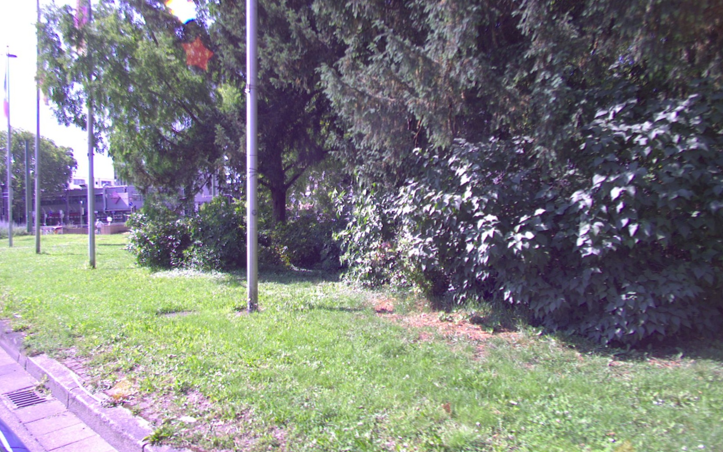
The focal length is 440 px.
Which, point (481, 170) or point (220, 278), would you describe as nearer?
point (481, 170)

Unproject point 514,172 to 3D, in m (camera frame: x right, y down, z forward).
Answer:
(1.47, -0.50, 4.27)

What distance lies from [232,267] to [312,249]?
197cm

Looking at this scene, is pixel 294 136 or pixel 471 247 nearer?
pixel 471 247

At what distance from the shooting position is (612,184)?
368cm

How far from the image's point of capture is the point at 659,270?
3.91 m

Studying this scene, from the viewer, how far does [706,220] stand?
3.83m

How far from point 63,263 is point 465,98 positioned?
49.7ft

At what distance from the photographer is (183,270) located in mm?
10741

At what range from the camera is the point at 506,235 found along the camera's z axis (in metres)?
4.01

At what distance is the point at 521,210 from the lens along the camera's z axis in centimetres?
462

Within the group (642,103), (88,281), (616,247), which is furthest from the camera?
(88,281)

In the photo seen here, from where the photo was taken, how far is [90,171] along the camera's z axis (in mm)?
11607

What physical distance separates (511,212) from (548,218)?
0.39m

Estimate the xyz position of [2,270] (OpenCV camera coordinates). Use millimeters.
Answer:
(-10656, 1277, 12651)

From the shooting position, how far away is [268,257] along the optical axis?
11046 millimetres

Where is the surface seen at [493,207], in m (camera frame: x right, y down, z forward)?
(1.24, -0.17, 4.20)

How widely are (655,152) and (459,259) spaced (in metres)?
2.26

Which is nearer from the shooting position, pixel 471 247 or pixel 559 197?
pixel 559 197

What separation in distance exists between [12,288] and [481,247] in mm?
9094

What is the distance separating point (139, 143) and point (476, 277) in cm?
960

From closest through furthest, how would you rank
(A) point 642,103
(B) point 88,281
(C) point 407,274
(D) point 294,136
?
(A) point 642,103
(C) point 407,274
(B) point 88,281
(D) point 294,136

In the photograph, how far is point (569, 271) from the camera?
4.14m
